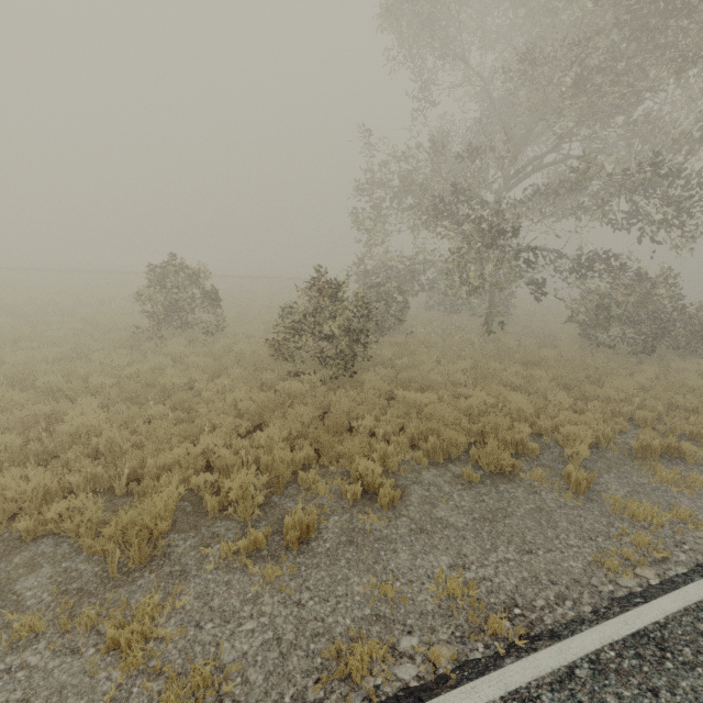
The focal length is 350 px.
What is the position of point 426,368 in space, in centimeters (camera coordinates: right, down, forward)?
(242, 55, 1131)

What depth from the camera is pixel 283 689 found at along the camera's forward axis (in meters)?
2.99

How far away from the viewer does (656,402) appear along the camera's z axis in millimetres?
9242

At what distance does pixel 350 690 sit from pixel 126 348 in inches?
486

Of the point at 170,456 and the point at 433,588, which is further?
the point at 170,456

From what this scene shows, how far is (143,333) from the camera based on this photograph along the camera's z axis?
12.9 m

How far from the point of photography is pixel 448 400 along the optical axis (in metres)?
8.95

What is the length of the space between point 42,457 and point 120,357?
17.4ft

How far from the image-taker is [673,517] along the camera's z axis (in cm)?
528

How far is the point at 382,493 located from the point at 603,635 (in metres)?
2.76

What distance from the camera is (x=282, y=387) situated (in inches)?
356

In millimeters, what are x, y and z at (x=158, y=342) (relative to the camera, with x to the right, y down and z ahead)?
(-6847, -332, 12484)

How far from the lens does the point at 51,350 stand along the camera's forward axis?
396 inches

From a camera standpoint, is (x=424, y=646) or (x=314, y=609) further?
(x=314, y=609)

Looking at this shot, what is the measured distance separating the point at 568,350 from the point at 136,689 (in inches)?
632

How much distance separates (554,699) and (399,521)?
2351 mm

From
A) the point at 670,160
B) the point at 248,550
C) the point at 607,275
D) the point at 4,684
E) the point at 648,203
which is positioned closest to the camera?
the point at 4,684

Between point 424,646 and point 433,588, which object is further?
point 433,588

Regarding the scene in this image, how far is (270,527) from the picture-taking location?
472 cm

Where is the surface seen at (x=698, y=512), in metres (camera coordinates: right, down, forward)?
(5.12, 2.38, 5.19)

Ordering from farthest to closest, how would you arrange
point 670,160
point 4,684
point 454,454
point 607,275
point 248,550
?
point 607,275 > point 670,160 > point 454,454 > point 248,550 > point 4,684

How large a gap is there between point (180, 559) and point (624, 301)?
16.2 metres

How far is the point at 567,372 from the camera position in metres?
11.8
